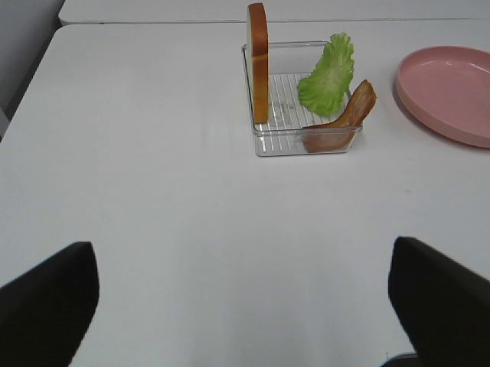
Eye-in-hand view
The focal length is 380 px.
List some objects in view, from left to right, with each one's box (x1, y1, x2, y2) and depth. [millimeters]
- green lettuce: [298, 33, 354, 115], 545 mm
- pink plate: [396, 47, 490, 148], 574 mm

